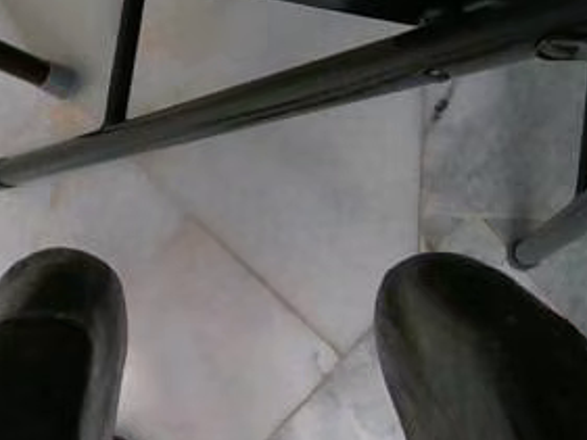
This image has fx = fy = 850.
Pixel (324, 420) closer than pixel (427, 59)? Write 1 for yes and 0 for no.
0
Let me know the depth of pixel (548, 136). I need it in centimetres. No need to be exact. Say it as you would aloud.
seventy-four centimetres
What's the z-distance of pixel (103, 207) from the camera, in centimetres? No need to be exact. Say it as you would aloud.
sixty-seven centimetres
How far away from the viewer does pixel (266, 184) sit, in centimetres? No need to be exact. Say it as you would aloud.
sixty-nine centimetres
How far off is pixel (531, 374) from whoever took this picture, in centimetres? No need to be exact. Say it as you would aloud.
eight centimetres
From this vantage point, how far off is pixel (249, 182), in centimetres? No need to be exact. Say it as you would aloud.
sixty-nine centimetres
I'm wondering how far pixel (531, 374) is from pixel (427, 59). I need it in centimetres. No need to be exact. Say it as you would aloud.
twenty-eight centimetres
